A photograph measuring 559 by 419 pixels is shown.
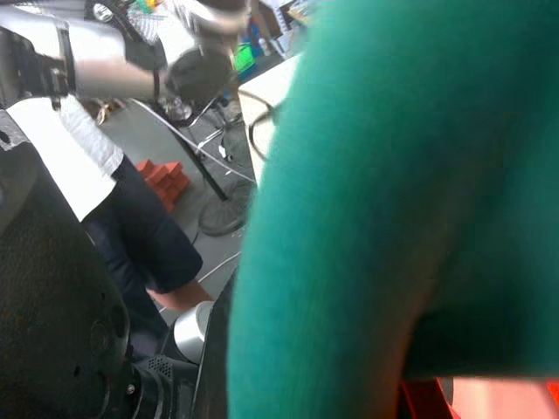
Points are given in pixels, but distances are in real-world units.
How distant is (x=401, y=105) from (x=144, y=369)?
1.118 feet

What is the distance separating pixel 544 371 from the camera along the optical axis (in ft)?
0.21

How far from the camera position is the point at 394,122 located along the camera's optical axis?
0.06m

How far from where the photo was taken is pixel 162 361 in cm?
34.2

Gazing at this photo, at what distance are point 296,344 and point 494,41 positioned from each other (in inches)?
2.66

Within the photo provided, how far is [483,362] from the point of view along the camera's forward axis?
6.4cm

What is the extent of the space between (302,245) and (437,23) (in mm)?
49

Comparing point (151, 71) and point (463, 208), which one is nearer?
point (463, 208)

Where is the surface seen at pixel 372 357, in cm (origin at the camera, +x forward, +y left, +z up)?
(6.6, -1.9, -2.9)

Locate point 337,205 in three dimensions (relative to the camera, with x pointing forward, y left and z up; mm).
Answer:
(66, -12, 1)

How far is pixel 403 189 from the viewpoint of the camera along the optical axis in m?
0.07

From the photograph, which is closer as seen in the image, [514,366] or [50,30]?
[514,366]

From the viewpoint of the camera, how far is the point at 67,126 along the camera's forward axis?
2.539 ft

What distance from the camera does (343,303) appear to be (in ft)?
0.21

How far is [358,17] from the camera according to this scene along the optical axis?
64 mm

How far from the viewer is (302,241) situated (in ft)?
0.21

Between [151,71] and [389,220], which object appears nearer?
[389,220]

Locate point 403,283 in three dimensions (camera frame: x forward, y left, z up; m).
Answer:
(0.068, -0.025, -0.015)

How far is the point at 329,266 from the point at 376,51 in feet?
0.14
